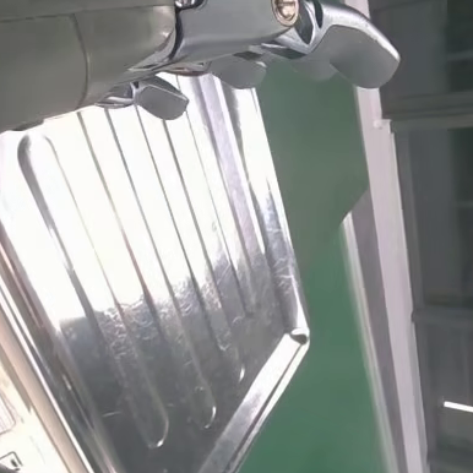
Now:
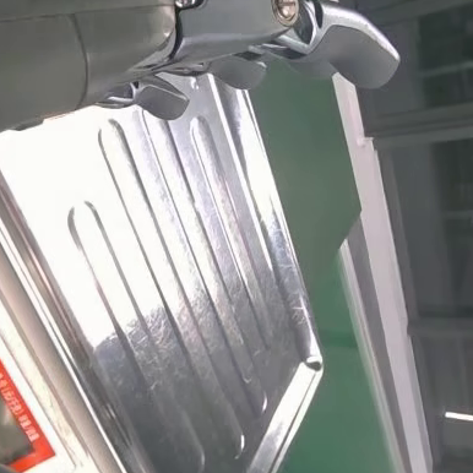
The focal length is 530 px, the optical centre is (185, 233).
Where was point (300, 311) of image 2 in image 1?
[288, 280]
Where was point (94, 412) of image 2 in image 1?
[39, 364]
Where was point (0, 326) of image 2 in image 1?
out of view
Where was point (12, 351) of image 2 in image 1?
out of view
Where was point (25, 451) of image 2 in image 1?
out of view
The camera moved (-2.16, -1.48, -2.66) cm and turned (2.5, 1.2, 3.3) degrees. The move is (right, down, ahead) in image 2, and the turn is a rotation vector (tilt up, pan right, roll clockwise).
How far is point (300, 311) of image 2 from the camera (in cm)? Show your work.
Match in image 1: (288, 280)
Lens distortion: small
Corrected for the turn = (288, 280) rotated by (-2.5, -1.2, -3.3) degrees = (280, 297)
Parallax in x = 280 - 300 = -20 px
Pixels from centre = 280 - 185 = 95 px
Depth = (focal length * move right - pixels from centre * move ahead) / parallax = (530 * (-2.16) - 95 * (-2.66)) / (-20) = (-1144.8 - (-252.7)) / (-20) = -892.1 / (-20) = 44.6 cm
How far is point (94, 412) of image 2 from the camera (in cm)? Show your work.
Match in image 1: (39, 364)
Lens distortion: small
Corrected for the turn = (39, 364) rotated by (-2.5, -1.2, -3.3) degrees = (34, 398)
Parallax in x = 34 - 94 = -60 px
Pixels from centre = 34 - 185 = -151 px
Depth = (focal length * move right - pixels from centre * move ahead) / parallax = (530 * (-2.16) - (-151) * (-2.66)) / (-60) = (-1144.8 - 401.66) / (-60) = -1546.46 / (-60) = 25.8 cm
